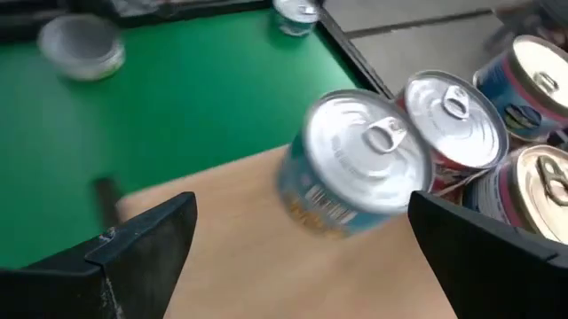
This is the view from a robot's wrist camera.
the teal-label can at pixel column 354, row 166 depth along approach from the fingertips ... 5.6 cm.
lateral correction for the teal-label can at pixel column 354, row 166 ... Right.
